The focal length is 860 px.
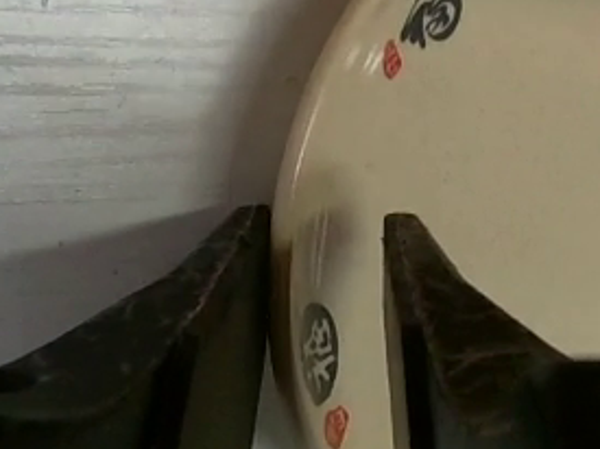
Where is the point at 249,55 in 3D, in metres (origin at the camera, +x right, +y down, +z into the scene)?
(-0.009, -0.030, 0.149)

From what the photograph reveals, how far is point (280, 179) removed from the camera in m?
0.145

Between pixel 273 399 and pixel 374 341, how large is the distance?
2.2cm

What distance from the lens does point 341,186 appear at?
0.155m

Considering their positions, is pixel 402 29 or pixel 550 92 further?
pixel 550 92

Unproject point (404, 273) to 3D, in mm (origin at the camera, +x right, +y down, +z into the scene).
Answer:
(14, 6, 111)

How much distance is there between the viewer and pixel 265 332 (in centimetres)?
14.8

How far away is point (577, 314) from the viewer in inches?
7.97

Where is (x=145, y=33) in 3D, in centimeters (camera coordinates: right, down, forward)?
(-2.5, -3.1, 13.8)

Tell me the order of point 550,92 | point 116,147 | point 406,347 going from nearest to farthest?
1. point 406,347
2. point 116,147
3. point 550,92

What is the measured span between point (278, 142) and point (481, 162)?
48 millimetres

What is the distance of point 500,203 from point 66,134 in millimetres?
94

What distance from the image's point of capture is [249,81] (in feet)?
0.491

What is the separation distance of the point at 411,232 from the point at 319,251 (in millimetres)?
29

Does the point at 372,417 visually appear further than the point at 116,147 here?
Yes

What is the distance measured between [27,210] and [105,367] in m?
0.057

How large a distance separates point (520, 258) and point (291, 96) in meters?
0.068

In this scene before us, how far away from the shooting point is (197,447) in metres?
0.093

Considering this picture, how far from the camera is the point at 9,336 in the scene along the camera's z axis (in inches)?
5.28

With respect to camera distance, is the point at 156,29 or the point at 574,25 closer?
the point at 156,29

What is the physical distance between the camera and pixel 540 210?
0.190 m

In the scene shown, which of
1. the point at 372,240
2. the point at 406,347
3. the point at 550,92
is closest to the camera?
the point at 406,347

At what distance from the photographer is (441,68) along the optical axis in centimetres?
16.8
